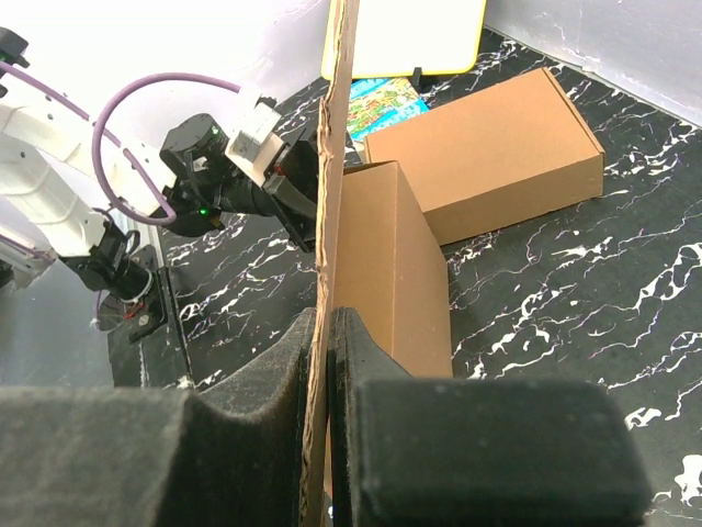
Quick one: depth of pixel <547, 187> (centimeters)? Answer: roughly 49.0 cm
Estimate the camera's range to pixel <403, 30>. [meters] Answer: roughly 0.741 m
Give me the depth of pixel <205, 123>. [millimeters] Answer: roughly 441 mm
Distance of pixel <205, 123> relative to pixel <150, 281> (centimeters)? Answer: roughly 37.3 cm
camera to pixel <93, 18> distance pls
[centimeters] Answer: roughly 71.5 cm
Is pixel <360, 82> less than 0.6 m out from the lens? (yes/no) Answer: no
